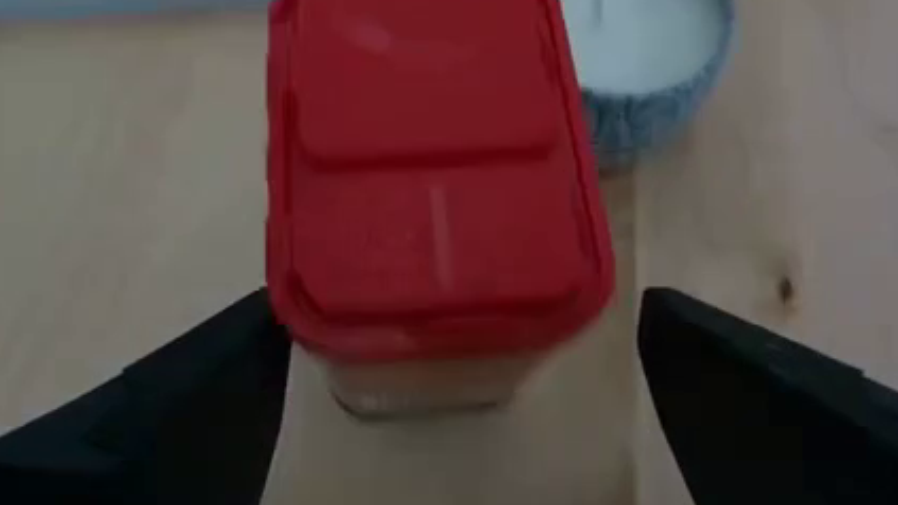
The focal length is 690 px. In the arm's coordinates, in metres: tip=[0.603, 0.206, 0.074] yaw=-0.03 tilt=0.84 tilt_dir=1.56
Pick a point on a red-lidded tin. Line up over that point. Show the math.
Red-lidded tin: pixel (440, 249)
Where the gripper would land: (470, 319)
Error right in the picture: about -0.006 m
Error up in the picture: about 0.004 m
Picture right, in the arm's axes = (cos(yaw), sin(yaw)) = (cos(-0.03), sin(-0.03)) = (1.000, -0.030)
Picture up, in the arm's axes = (-sin(yaw), cos(yaw)) = (0.030, 1.000)
Move = error right * picture right + error up * picture up = -0.006 * (1.000, -0.030) + 0.004 * (0.030, 1.000) = (-0.006, 0.004) m
New position = tip + move = (0.603, 0.206) + (-0.006, 0.004) = (0.597, 0.210) m
Length of the move = sqrt((-0.006)^2 + 0.004^2) = 0.007 m
Lined up before moving (within 0.02 m)? 0.007 < 0.02, so yes
